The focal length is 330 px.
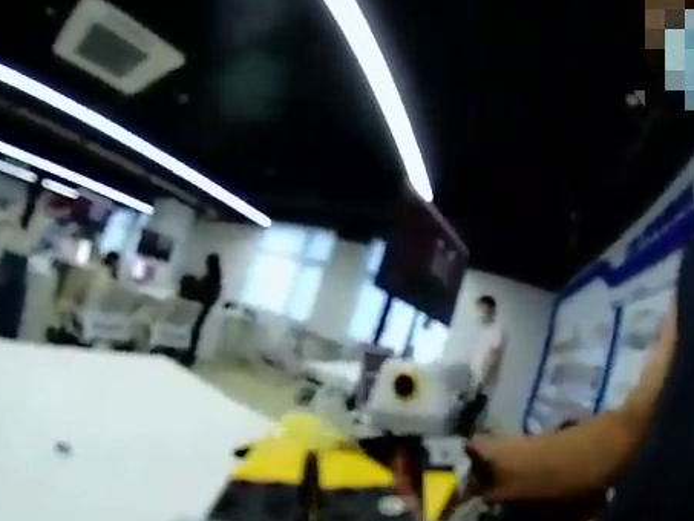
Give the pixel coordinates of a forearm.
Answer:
[556, 457]

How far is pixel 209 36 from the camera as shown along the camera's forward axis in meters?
1.810

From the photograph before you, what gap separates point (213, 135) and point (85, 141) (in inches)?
95.45

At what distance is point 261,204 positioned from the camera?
534.4 cm

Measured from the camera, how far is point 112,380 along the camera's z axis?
0.712 meters

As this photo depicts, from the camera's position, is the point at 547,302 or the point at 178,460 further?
the point at 547,302

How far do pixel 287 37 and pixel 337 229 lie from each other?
11.758 feet

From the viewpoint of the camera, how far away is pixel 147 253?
3157 mm

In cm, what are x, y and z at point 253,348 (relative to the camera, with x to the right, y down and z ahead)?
(-139.5, 131.5, 453.7)

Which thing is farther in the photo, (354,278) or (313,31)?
(354,278)

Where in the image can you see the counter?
(5, 495)

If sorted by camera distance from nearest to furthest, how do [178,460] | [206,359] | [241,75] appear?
[178,460] → [241,75] → [206,359]

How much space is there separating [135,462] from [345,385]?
5.855ft

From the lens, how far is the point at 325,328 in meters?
4.702

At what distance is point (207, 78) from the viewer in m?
2.373

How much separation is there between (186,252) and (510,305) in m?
5.853

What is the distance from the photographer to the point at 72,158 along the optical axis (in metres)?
3.907

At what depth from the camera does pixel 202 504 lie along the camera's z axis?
391mm

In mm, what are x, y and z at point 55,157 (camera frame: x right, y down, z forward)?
(-4944, -2049, 3638)
